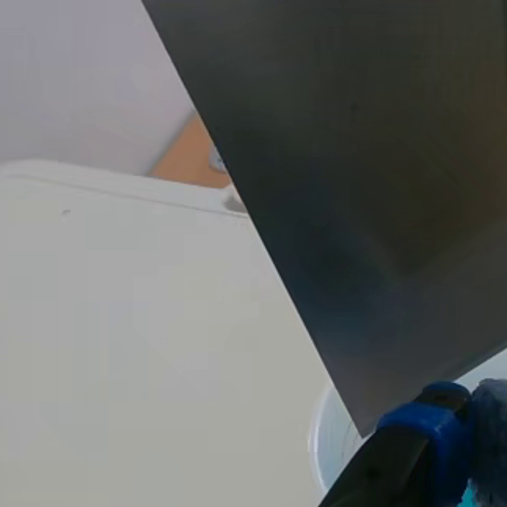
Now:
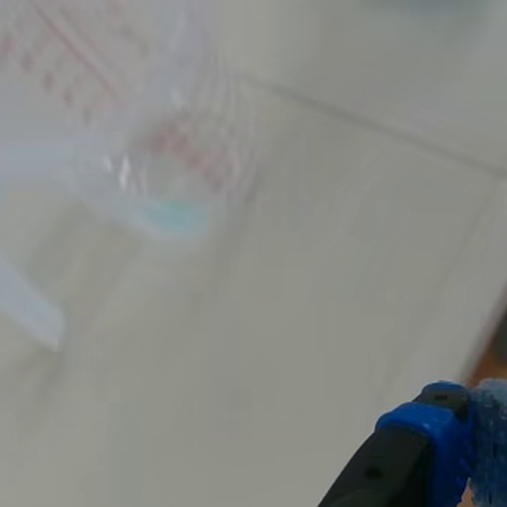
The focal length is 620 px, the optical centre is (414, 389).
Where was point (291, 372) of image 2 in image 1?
out of view
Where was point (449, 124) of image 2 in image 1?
out of view
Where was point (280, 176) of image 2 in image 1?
out of view
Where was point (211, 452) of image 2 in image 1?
out of view
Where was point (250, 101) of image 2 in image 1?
out of view
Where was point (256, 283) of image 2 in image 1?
out of view
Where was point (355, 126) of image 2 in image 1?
out of view
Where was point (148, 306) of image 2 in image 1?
out of view
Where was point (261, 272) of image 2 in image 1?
out of view
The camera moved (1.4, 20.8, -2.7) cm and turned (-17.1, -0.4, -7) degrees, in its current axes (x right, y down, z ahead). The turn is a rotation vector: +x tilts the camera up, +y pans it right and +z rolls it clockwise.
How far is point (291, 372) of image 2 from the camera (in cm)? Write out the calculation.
In image 1: out of view, so can't triangulate
Estimated depth ≈ 25.0 cm
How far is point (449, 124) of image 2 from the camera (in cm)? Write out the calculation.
In image 1: out of view, so can't triangulate
Estimated depth ≈ 26.6 cm
